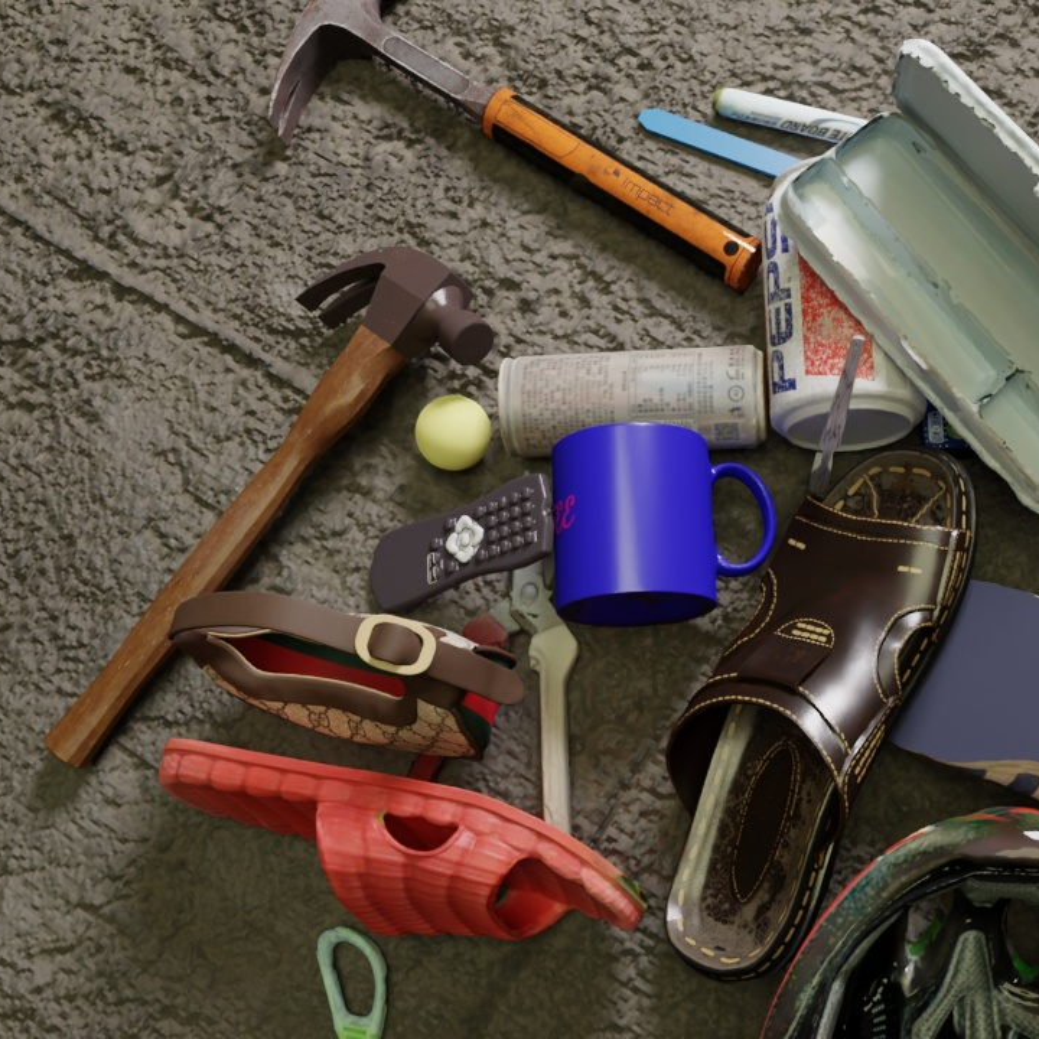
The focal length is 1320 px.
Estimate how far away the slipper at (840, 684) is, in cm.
61.3
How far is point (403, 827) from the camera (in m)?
0.590
